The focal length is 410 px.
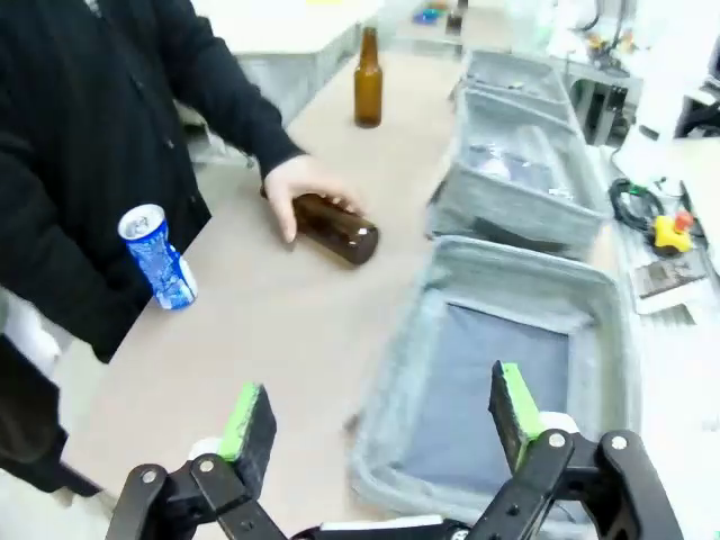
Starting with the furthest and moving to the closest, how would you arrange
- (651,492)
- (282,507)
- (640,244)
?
(640,244) → (282,507) → (651,492)

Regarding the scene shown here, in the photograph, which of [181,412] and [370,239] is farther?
[370,239]

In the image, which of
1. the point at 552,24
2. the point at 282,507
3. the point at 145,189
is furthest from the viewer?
the point at 552,24

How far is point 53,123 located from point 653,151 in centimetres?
113.9

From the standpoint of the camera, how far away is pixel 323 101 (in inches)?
32.49

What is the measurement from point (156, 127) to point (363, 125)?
394 millimetres

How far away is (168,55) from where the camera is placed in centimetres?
48.2

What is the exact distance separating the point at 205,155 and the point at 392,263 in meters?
2.163

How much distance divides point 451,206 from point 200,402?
364mm

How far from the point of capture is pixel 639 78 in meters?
1.457

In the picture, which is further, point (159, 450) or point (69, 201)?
point (69, 201)

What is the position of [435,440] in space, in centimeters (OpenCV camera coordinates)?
(7.0, 15.3, 35.5)

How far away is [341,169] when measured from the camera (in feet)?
2.117

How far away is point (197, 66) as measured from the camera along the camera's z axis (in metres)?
0.512

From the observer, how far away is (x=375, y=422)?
0.308 metres

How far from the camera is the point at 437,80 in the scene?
915 mm

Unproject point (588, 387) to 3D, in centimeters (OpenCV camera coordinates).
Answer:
(24.7, 12.0, 38.1)

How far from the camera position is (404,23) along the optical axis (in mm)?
1891

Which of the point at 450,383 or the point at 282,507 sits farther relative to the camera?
the point at 450,383

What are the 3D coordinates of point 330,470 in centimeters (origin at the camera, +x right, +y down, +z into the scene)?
(-2.7, 17.7, 34.1)

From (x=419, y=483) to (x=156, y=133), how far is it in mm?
517

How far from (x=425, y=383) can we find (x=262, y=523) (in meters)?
0.336

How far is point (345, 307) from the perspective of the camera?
46.3cm
